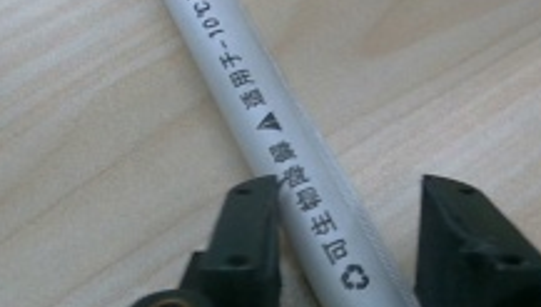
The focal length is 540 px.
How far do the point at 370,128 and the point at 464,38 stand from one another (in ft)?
0.121

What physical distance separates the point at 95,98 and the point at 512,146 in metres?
0.100

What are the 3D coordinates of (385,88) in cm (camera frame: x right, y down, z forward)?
(2.8, -1.6, 13.2)

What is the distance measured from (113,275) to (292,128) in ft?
0.163

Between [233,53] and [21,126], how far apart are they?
0.053 metres

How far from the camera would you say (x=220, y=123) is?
13.0 centimetres

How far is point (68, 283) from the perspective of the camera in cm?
11.4

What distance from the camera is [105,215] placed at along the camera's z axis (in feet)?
0.396

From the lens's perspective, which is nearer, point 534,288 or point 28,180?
point 534,288

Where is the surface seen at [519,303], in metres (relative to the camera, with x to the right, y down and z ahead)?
(0.033, 0.020, 0.068)

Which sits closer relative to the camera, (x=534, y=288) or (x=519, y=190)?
(x=534, y=288)

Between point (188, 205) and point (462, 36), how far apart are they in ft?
0.267

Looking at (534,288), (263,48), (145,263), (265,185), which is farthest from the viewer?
(263,48)

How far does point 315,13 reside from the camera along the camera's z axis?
0.471ft

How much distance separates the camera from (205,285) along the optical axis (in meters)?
0.071

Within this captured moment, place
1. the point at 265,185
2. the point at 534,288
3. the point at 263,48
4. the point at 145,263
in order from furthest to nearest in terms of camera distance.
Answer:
the point at 263,48, the point at 145,263, the point at 265,185, the point at 534,288

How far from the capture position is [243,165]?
0.410ft

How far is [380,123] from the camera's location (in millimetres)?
128

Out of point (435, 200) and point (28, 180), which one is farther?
point (28, 180)

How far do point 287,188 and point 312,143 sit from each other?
0.025 metres

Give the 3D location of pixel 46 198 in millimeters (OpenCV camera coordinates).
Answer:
(-49, 10, 123)

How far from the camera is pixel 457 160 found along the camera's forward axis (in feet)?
0.401

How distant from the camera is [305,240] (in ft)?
0.322
